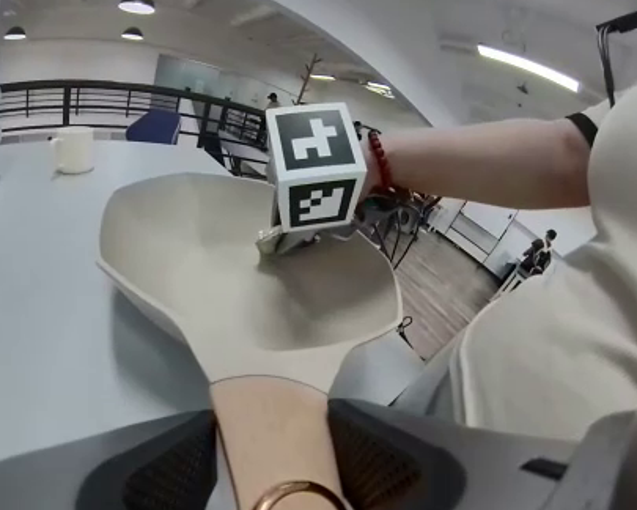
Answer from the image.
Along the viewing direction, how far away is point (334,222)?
The depth is 0.211 m.
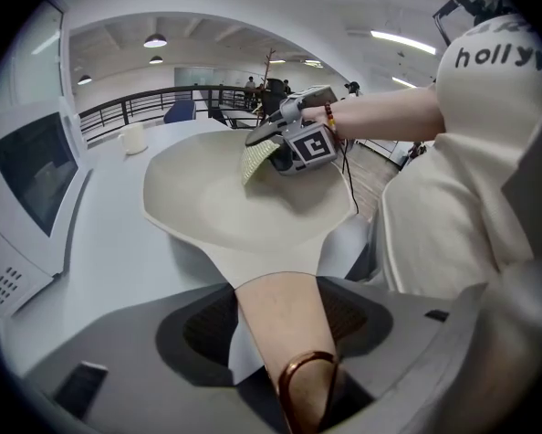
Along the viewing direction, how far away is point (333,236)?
The depth is 0.241 m.
